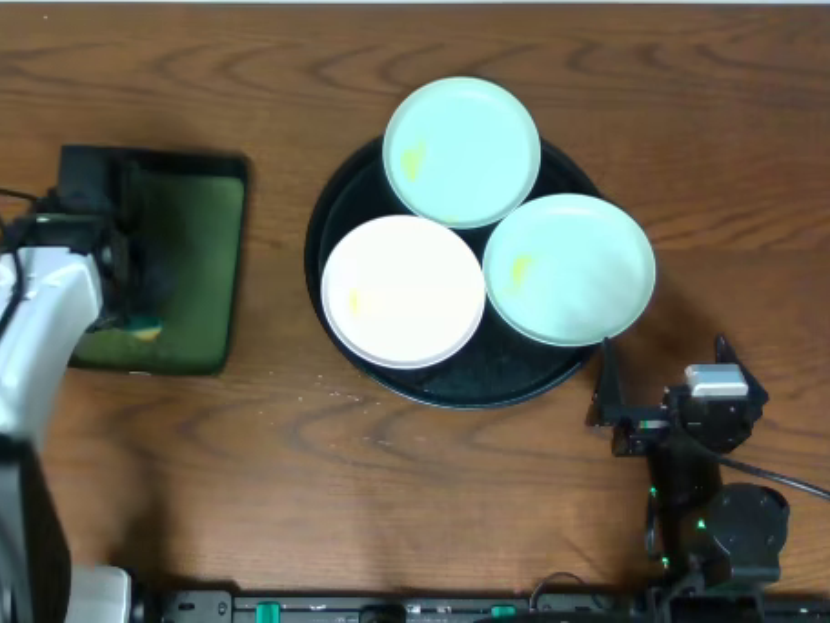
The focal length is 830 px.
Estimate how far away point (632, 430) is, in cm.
69.2
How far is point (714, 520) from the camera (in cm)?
59.1
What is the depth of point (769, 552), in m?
0.580
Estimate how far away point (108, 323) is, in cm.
77.7
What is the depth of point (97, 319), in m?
0.771
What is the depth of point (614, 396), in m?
0.706
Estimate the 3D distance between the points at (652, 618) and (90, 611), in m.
0.432
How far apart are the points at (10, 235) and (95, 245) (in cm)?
5.9
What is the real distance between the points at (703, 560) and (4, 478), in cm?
50.2
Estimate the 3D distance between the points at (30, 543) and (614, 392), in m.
0.488
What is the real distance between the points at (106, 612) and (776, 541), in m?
0.494
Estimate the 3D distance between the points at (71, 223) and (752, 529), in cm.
53.1
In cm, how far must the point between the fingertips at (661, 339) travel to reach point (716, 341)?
4.8
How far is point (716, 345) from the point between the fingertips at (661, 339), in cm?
4.8
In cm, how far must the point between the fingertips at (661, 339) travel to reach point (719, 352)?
5.1
